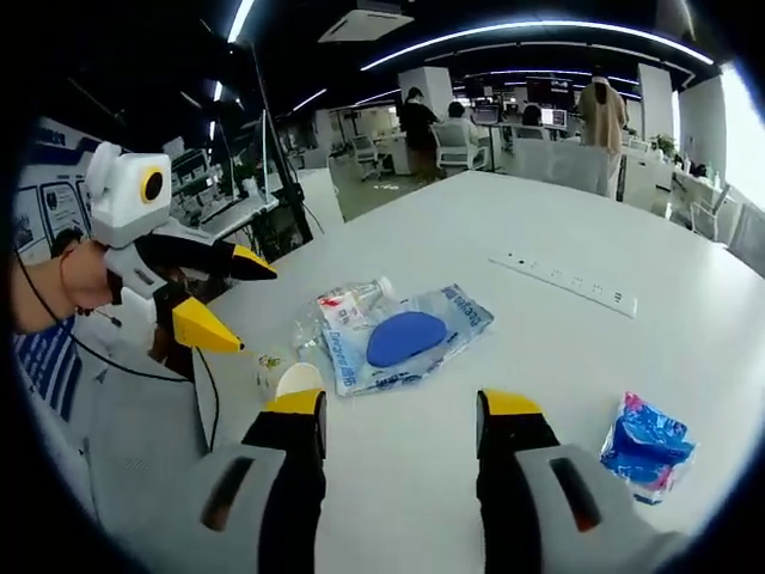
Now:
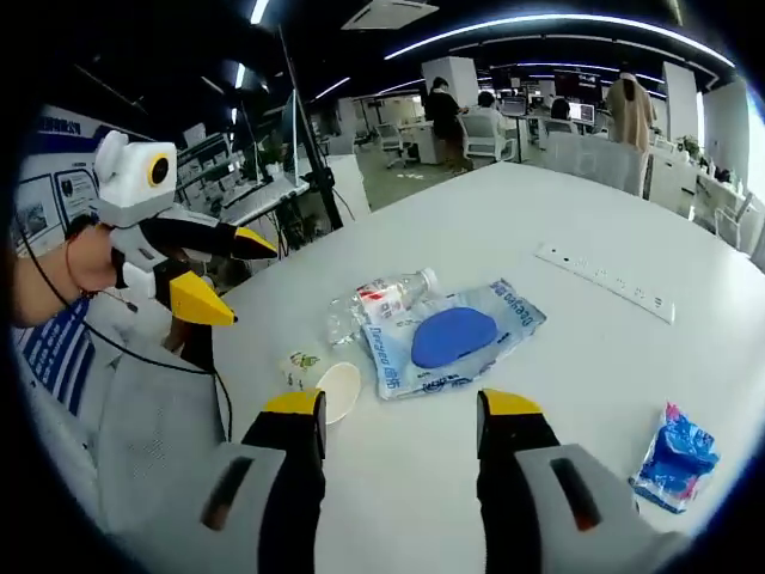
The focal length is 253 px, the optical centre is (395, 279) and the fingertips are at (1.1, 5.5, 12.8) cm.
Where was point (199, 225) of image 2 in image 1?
[194, 243]
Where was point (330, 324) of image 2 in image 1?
[295, 330]
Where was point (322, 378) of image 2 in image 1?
[282, 377]
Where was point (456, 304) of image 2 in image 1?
[408, 308]
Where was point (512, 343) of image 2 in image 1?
[460, 342]
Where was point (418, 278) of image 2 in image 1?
[374, 285]
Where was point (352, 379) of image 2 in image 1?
[310, 378]
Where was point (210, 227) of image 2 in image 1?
[207, 245]
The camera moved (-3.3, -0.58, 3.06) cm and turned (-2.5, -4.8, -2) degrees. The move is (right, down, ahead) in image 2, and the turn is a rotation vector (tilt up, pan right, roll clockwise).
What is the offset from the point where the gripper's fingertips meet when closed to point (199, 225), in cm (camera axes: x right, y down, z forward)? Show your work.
Same point in image 1: (194, 243)
Lens distortion: too large to triangulate
Estimated depth ≈ 17.5 cm
Right of the camera ≈ -17.9 cm
Down from the camera ≈ -4.9 cm
From the fingertips = (right, down, depth) - fingertips = (-17.9, -4.9, 17.5) - (1.1, 5.5, 12.8) = (-19.0, -10.4, 4.7) cm
Between the fingers? no
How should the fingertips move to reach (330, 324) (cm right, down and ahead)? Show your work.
Same point in image 1: (295, 330)
Lens distortion: too large to triangulate
Estimated depth ≈ 32.2 cm
Right of the camera ≈ -8.5 cm
Down from the camera ≈ 6.0 cm
From the fingertips = (right, down, depth) - fingertips = (-8.5, 6.0, 32.2) - (1.1, 5.5, 12.8) = (-9.6, 0.5, 19.4) cm
Between the fingers? no
